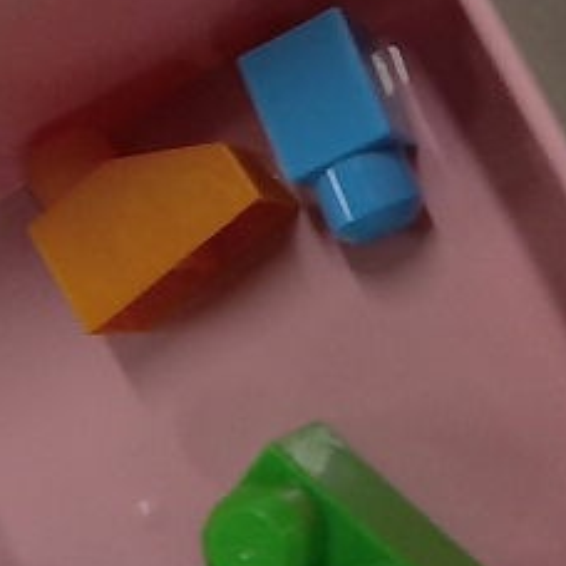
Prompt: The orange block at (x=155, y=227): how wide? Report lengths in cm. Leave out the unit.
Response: 6.5

